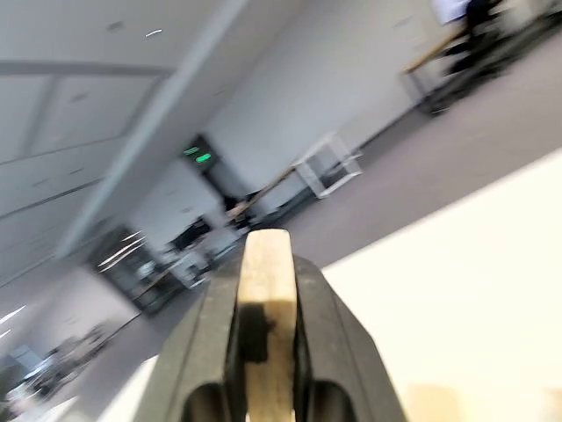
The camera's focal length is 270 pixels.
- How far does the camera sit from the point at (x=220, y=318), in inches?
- 2.5 in
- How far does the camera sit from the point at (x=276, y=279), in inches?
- 2.8 in
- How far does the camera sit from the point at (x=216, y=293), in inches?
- 2.9 in
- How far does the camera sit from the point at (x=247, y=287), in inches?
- 2.7 in
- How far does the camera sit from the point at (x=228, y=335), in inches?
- 2.4 in
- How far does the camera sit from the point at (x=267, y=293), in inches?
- 2.6 in
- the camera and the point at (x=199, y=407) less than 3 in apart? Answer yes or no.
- yes
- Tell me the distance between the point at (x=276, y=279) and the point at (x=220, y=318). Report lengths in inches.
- 0.7 in
